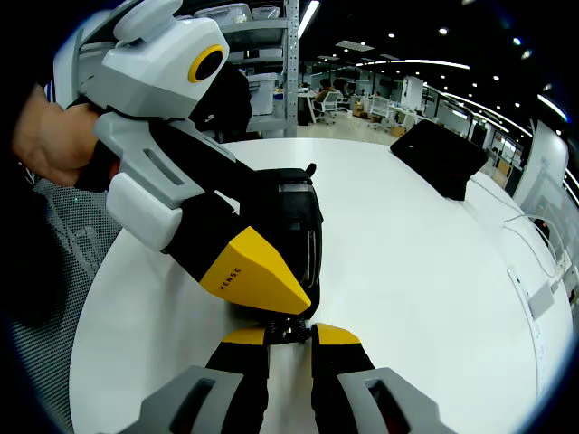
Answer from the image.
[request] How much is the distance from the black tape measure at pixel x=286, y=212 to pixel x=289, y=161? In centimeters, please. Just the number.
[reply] 27.3
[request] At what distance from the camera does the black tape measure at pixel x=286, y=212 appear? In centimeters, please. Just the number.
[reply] 9.4
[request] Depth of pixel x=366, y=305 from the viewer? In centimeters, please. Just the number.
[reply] 13.9
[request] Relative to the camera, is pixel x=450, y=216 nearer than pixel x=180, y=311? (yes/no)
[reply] no
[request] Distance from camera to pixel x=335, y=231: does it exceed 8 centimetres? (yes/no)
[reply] yes
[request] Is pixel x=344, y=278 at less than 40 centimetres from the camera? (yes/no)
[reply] yes
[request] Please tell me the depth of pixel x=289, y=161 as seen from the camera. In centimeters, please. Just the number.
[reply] 34.0
